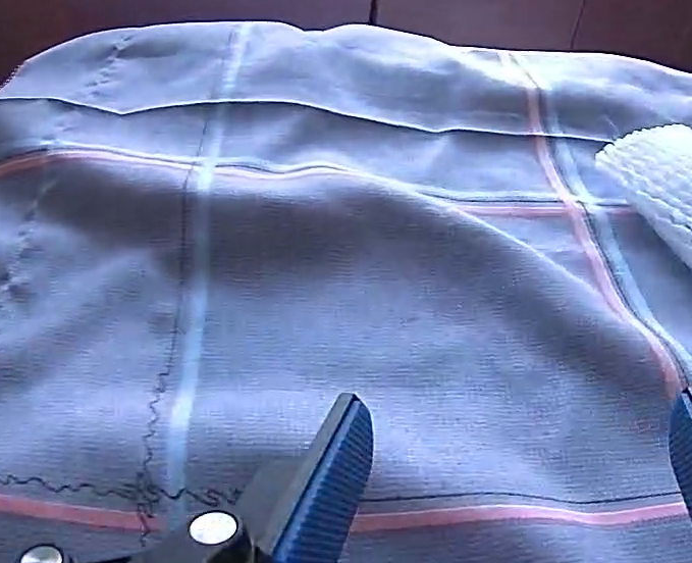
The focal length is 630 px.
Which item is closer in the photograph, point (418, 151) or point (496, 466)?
point (496, 466)

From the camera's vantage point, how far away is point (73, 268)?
22.2 centimetres

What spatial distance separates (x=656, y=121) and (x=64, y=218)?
32.2 cm

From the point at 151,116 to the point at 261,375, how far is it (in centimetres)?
15.0

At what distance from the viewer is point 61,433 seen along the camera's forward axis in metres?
0.17

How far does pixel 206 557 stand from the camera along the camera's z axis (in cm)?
8.0

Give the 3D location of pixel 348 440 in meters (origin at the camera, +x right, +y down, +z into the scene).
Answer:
(0.000, 0.029, 0.115)

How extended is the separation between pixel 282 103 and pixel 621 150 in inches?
6.54

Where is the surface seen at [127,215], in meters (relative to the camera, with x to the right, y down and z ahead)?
(-0.087, -0.024, 0.237)

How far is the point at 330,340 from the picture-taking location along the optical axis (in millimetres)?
214

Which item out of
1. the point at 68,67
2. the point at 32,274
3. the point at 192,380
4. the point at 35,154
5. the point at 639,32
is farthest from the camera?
the point at 639,32

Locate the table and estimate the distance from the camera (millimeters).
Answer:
[208, 298], 222 millimeters

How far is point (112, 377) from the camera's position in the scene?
0.19m

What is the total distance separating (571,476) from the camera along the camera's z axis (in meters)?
0.18

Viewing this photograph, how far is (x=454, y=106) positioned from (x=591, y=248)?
11.3 centimetres

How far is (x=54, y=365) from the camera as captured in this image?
192 millimetres

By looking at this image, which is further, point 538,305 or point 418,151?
point 418,151

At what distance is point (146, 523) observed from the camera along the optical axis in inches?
6.25
